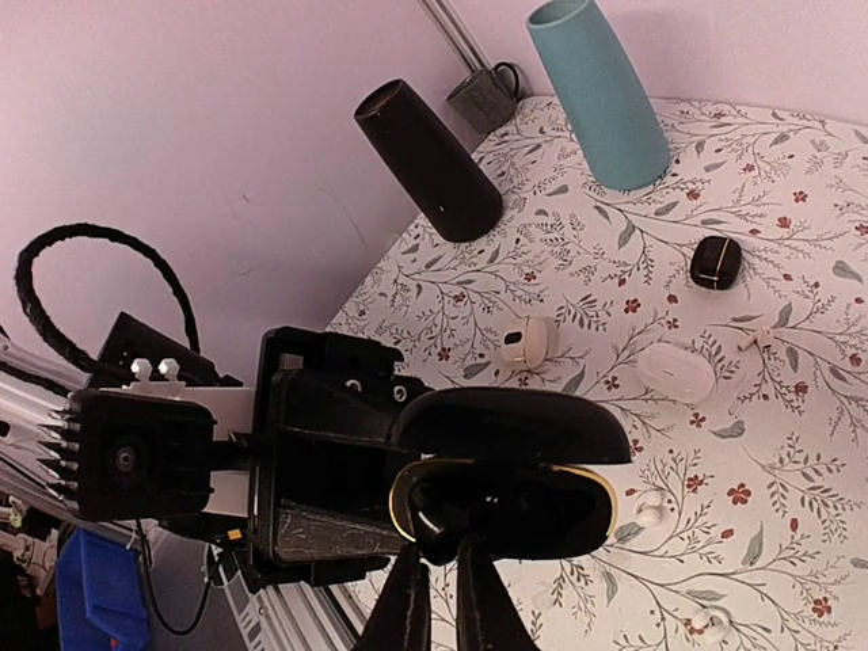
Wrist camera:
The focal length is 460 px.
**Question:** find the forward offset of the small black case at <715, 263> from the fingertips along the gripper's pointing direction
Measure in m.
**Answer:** 0.271 m

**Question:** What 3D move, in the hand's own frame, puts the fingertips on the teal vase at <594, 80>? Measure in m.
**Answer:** 0.149 m to the right, 0.133 m up and 0.374 m forward

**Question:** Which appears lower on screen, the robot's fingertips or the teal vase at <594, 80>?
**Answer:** The robot's fingertips

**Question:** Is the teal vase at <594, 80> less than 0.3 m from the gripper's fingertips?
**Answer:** No

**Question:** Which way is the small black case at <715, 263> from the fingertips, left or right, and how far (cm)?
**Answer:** 24.0 cm to the right

